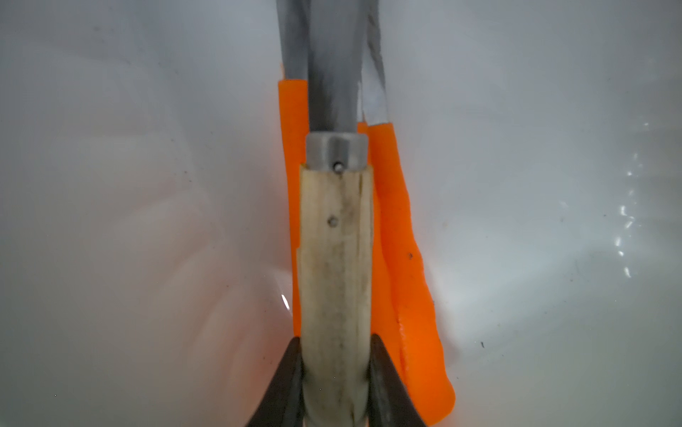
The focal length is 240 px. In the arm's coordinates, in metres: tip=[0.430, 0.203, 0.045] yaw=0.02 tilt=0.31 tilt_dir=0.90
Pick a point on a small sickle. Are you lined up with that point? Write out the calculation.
Small sickle: pixel (334, 258)
Going straight down, the gripper lands at: (336, 349)
Error right in the image ≈ -0.005 m
Error up in the image ≈ 0.046 m
Image right, in the arm's axes = (cos(yaw), sin(yaw)) = (cos(0.02), sin(0.02)) = (1.000, 0.020)
Image up, in the arm's axes = (-sin(yaw), cos(yaw)) = (-0.020, 1.000)
Move = error right × image right + error up × image up = -0.005 × (1.000, 0.020) + 0.046 × (-0.020, 1.000) = (-0.006, 0.046) m
New position = tip + move = (0.430, 0.203) + (-0.006, 0.046) = (0.424, 0.249) m
Length of the move = √((-0.006)² + 0.046²) = 0.046 m
Lined up (within 0.02 m)? 0.046 ≥ 0.02, so no
